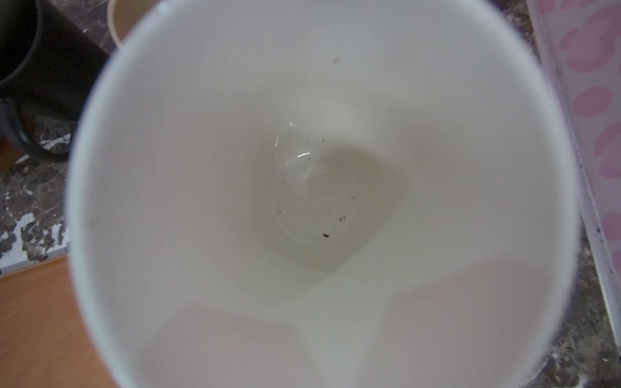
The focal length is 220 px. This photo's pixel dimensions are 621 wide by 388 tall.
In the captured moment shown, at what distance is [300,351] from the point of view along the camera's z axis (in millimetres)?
67

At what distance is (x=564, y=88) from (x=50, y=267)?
675 millimetres

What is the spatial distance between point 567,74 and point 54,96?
0.57 metres

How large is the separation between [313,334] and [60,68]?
250mm

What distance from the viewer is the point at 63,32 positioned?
0.541 feet

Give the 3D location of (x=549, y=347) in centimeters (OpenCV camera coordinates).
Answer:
(24.9, 14.8, 22.4)

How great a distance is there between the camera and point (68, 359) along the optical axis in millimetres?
233

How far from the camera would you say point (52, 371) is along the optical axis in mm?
232

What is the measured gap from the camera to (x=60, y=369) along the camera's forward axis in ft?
0.76

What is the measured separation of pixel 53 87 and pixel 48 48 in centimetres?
2.6

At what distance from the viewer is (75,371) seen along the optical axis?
23.1 centimetres

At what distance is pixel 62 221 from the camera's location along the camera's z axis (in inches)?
9.86

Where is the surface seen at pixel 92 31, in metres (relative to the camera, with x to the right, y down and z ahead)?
(-0.271, -0.190, 0.273)

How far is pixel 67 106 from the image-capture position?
0.606 feet

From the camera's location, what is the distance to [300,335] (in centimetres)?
7.3

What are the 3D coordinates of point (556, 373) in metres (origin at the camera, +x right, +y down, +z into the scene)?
(0.253, 0.171, 0.222)
